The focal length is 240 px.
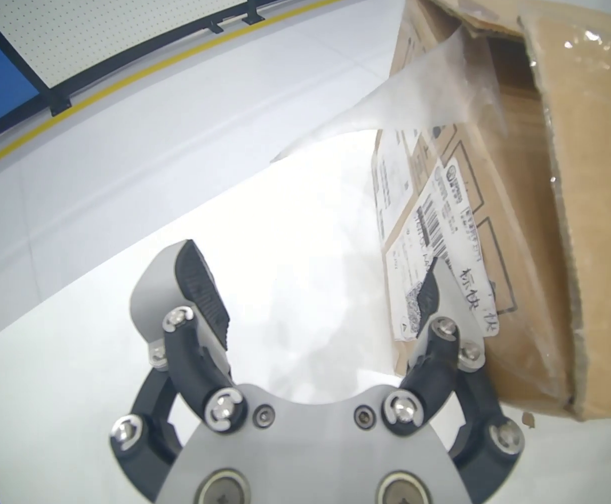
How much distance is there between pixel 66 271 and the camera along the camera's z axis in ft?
3.326

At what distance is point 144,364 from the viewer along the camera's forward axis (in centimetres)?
21.4

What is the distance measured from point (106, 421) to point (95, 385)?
0.107ft

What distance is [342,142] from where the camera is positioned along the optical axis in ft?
0.980

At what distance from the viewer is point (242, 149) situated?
1227 millimetres

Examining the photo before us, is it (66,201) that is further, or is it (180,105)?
(180,105)

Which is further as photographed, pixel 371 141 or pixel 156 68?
pixel 156 68

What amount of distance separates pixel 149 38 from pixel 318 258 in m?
2.185

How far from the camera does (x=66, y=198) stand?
117.5 centimetres

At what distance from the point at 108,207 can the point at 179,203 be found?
361 mm

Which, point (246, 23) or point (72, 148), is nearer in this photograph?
point (72, 148)

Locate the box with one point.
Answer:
(529, 224)

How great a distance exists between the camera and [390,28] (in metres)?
1.629

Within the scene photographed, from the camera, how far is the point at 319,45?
1577 millimetres

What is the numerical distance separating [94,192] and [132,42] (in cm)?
111.6

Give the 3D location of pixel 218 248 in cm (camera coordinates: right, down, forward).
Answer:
(-9.2, -0.4, 25.4)

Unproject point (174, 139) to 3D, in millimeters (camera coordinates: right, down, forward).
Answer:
(-718, -613, 1292)

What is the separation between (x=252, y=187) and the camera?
28.2 cm
